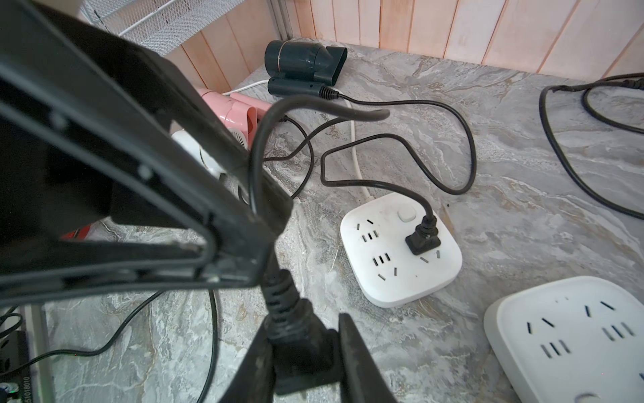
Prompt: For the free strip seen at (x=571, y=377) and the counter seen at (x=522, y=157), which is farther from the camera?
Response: The counter lies farther out.

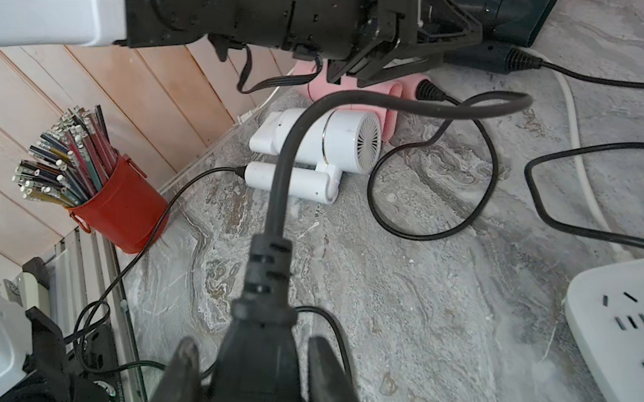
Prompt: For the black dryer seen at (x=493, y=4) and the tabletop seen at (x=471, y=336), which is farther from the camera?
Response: The black dryer lies farther out.

